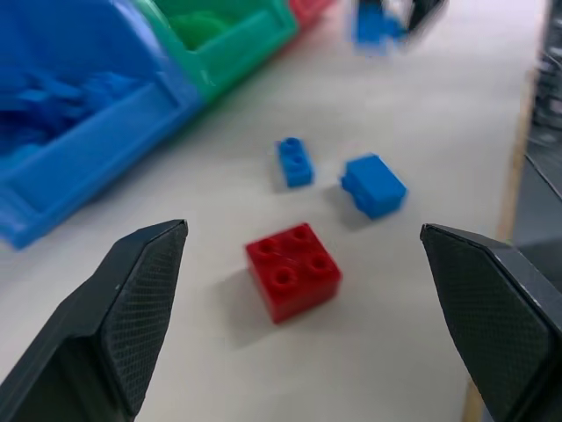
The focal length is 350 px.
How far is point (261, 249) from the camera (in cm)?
15.2
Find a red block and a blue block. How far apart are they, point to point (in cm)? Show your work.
Red block: pixel (297, 276), depth ≈ 14.2 cm
Blue block: pixel (378, 191), depth ≈ 18.1 cm
Offset across the image ≈ 5.8 cm
Depth offset = 18.1 - 14.2 = 3.9 cm
Distance = √(offset across the image² + depth offset²) = √(5.8² + 3.9²) = 7.0 cm
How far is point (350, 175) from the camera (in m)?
0.19
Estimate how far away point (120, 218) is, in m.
0.19
